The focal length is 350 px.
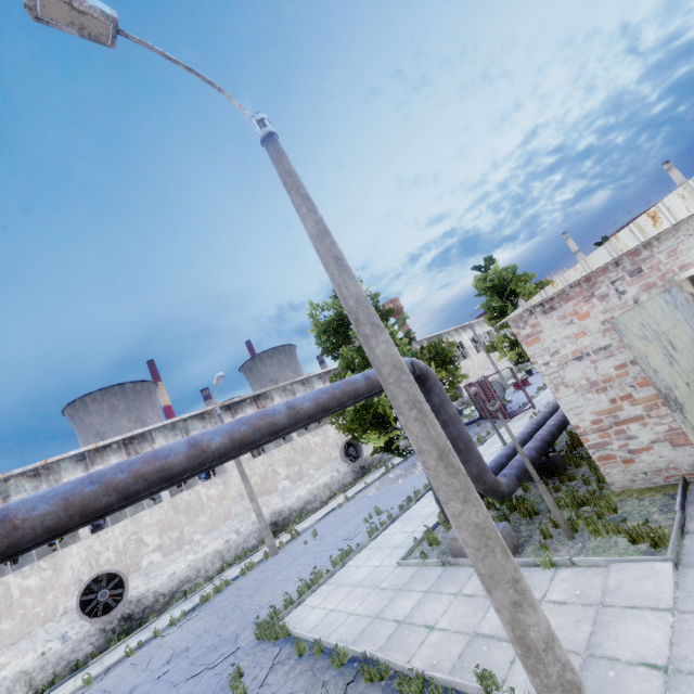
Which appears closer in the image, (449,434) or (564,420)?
(449,434)

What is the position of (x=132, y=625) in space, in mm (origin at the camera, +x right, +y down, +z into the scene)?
(-11148, 14478, 18062)

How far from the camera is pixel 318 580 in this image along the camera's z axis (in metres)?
12.0

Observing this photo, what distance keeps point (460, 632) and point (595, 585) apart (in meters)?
2.60

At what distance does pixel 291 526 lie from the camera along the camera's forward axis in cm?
2305

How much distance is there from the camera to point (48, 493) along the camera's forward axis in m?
4.35

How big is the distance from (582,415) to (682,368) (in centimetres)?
320

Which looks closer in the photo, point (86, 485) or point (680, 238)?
point (86, 485)

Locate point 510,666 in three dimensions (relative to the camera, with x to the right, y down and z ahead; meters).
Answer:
(2.54, 4.96, 5.39)

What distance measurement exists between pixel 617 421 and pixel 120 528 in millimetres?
23777

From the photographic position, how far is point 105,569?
17.9 meters

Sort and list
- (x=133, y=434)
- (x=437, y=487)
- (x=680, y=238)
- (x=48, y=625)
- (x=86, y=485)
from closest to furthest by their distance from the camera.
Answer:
(x=437, y=487) → (x=86, y=485) → (x=680, y=238) → (x=48, y=625) → (x=133, y=434)

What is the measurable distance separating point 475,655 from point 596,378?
6.48 m

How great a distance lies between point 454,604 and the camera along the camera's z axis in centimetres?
750

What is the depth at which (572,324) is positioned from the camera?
28.3 ft

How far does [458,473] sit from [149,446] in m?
23.3

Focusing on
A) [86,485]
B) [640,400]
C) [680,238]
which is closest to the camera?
[86,485]

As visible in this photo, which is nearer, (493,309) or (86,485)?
(86,485)

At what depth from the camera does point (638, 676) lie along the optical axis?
438 cm

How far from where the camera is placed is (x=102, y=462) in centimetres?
2039

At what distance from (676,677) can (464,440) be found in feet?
17.5

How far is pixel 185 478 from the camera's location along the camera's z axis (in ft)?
20.5

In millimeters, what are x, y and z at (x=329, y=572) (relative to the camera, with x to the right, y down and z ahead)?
(-646, 8121, 12523)
